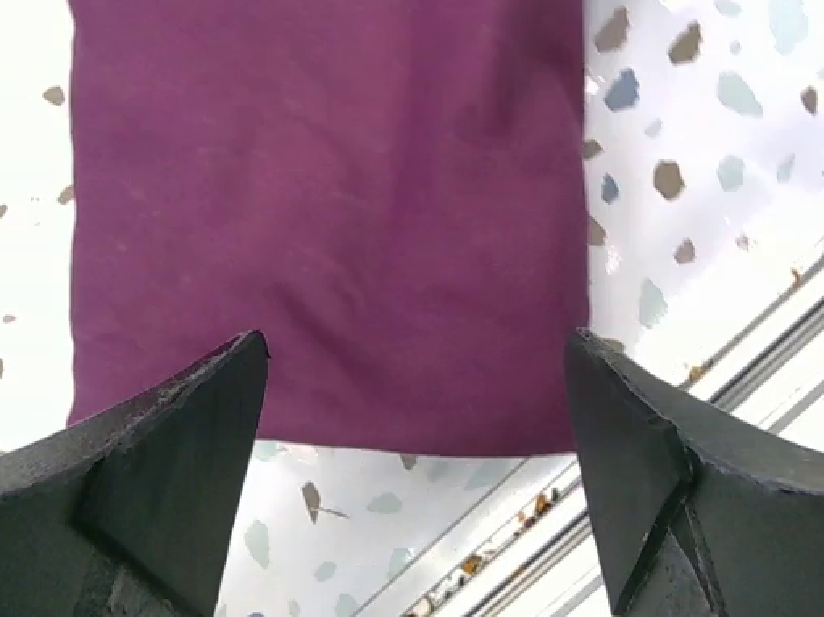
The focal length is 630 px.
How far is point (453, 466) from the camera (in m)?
0.27
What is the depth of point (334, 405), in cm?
24.1
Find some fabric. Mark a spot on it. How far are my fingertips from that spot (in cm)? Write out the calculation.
Where the fingertips would meet: pixel (415, 339), depth: about 14.8 cm
Fabric: pixel (328, 76), depth: about 24.1 cm
Forward = object depth - fingertip depth = 24.1 - 14.8 = 9.3 cm
Right of the fingertips: about -3.9 cm
Down from the fingertips: about -8.5 cm
Total distance = sqrt(forward^2 + right^2 + down^2) = sqrt(9.3^2 + (-3.9)^2 + (-8.5)^2) = 13.2 cm
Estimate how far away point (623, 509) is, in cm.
10.3
